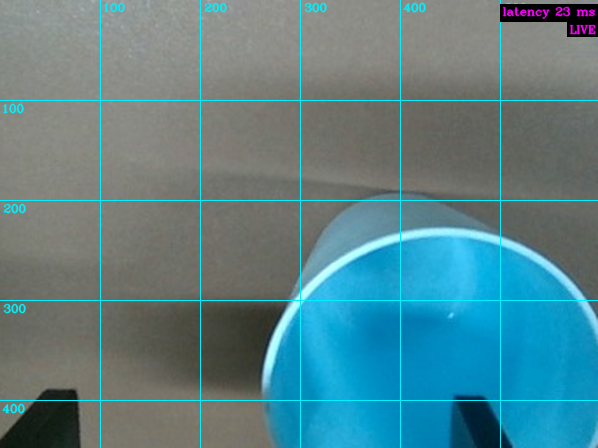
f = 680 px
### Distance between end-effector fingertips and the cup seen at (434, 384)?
The gap from the gripper tips to the cup seen at (434, 384) is around 6.8 centimetres.

